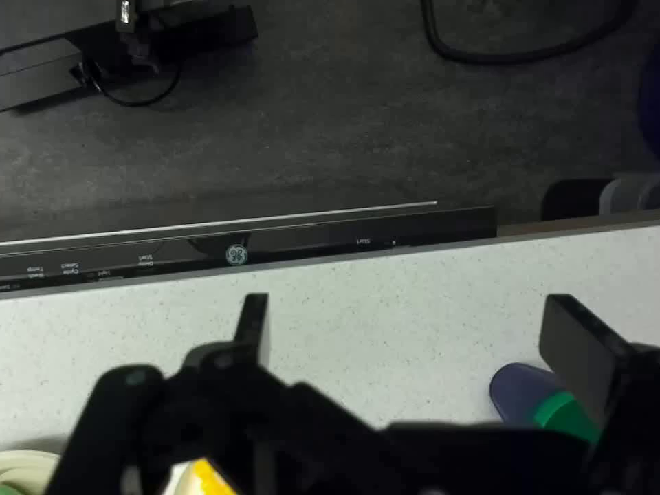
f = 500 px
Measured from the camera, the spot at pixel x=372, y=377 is 47 cm away.
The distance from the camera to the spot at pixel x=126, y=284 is 41 cm.
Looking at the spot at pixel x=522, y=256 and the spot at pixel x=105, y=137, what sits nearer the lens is the spot at pixel x=522, y=256.
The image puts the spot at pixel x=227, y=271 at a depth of 43 cm.
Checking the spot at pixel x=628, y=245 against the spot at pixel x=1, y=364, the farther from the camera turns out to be the spot at pixel x=628, y=245.
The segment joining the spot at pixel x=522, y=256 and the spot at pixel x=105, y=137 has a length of 103 cm.
